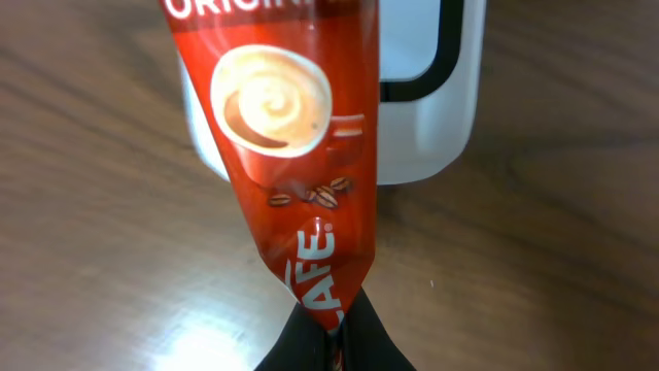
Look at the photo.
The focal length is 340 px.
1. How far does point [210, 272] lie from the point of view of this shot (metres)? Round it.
About 0.16 metres from the camera.
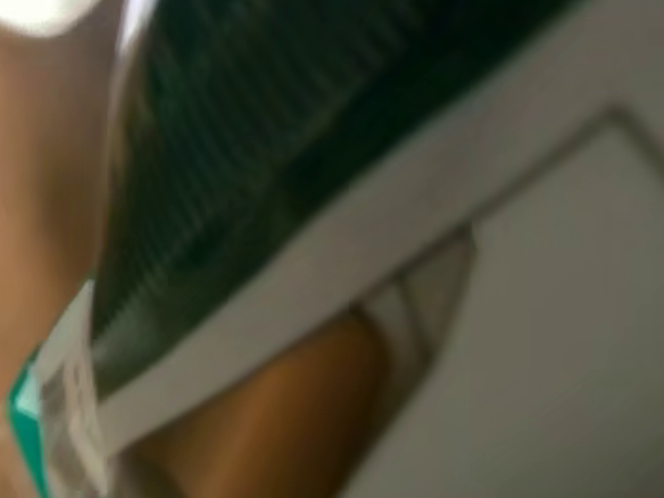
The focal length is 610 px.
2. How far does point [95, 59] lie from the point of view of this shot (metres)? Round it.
About 0.35 metres from the camera.
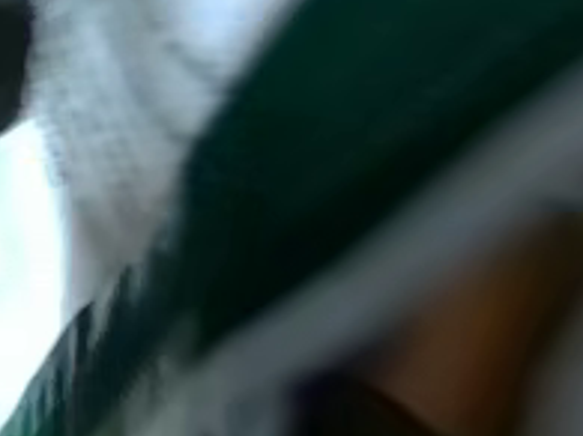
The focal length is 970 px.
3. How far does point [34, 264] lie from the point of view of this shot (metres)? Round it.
About 0.13 metres from the camera.
